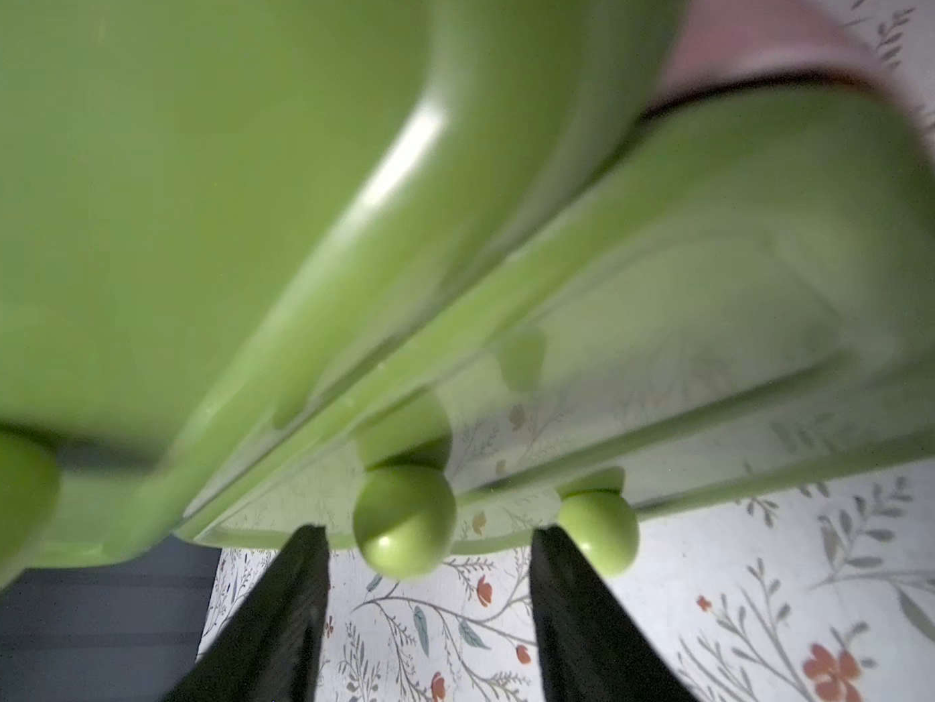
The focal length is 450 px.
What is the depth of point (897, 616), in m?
0.115
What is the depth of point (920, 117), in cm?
14.3
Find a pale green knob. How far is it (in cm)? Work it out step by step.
Position in the image: (406, 507)
Opposite edges: (353, 522), (454, 522)
Span in pixels = 454 − 353 = 101 px
Physical span ≈ 2.2 cm
Distance = focal length × physical span / span in pixels = 450 × 2.2 / 101 = 9.8 cm
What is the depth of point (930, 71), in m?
0.144
